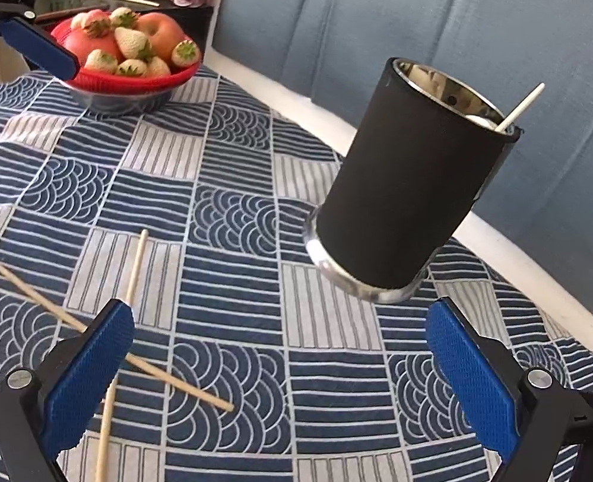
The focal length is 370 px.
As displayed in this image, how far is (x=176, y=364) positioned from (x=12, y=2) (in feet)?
0.80

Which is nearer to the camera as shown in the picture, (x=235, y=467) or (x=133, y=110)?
(x=235, y=467)

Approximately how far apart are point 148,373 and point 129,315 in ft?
0.34

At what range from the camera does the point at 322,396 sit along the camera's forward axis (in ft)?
0.72

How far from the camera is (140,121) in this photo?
34.2 centimetres

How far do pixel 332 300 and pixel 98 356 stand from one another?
205mm

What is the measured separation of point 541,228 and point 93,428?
1.519ft

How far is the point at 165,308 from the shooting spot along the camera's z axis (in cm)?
22.7

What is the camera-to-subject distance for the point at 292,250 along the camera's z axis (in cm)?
30.0

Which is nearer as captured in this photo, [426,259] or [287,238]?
[426,259]

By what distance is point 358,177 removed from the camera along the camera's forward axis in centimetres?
25.0

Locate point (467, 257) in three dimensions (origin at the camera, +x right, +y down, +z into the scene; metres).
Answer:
(0.179, 0.021, 0.355)

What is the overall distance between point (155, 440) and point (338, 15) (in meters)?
0.48

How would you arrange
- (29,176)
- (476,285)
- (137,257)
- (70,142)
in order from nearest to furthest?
(137,257), (29,176), (70,142), (476,285)

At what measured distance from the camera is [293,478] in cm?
17.7

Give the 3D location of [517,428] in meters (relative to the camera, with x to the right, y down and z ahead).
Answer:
(0.048, 0.043, 0.062)

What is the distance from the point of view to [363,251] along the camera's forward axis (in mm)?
268

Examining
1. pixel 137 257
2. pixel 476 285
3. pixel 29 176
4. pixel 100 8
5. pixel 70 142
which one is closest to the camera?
pixel 137 257

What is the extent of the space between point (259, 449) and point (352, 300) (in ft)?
0.45

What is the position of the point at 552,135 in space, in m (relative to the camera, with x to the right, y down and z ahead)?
(0.280, -0.103, 0.311)

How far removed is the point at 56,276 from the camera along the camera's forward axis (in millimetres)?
209

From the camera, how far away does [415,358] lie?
0.26 m

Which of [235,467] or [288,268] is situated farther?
[288,268]
